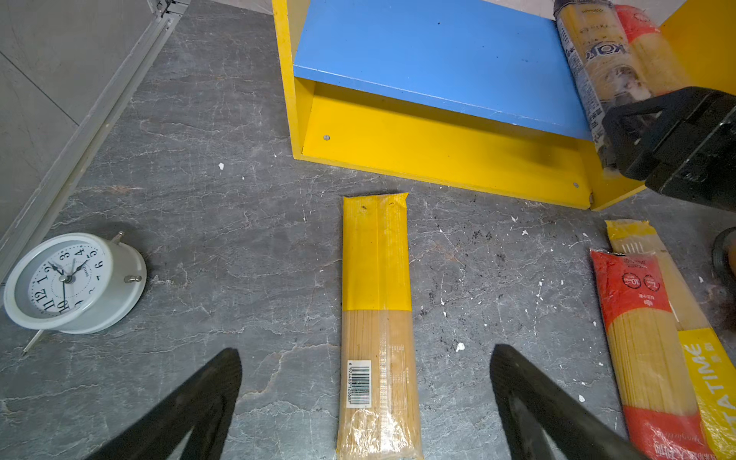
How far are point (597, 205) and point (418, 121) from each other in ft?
1.07

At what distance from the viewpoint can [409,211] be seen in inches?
14.69

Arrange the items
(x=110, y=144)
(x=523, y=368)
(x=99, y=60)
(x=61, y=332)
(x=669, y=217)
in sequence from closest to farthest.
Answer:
(x=523, y=368)
(x=61, y=332)
(x=110, y=144)
(x=99, y=60)
(x=669, y=217)

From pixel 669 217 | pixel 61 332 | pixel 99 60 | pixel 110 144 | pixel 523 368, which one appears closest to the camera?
pixel 523 368

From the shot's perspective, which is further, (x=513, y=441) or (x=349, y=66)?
(x=349, y=66)

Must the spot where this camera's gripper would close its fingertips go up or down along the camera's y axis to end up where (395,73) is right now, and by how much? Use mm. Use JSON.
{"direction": "up", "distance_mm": 192}

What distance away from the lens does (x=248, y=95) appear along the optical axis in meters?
0.40

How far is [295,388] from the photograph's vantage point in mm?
266

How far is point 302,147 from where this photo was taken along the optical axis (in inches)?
14.41

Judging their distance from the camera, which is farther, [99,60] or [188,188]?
[99,60]

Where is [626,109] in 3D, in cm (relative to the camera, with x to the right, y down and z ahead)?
(24.4, -9.6, 24.3)

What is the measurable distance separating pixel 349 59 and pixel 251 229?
216 mm

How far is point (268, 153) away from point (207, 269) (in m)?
0.17

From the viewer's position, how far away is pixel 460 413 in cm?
28.1

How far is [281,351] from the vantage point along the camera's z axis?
0.28 m

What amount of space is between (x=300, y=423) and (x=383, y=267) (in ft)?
0.55

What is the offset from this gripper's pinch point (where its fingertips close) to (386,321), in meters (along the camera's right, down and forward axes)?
(0.021, 0.053, 0.185)

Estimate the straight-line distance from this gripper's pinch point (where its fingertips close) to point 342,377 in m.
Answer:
0.20

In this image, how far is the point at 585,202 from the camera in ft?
1.40

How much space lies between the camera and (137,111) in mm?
361

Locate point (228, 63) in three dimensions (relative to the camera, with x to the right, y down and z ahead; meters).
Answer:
(-0.229, -0.236, 0.422)

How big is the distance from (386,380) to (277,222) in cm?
21.3

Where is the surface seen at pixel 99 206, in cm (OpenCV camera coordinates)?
(-31.7, -1.2, 30.4)

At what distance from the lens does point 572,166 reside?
1.490 ft

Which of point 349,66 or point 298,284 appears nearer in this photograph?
point 349,66

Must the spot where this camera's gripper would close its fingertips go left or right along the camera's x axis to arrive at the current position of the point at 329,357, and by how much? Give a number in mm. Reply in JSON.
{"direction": "left", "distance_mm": 41}

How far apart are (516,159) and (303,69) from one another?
0.37 m
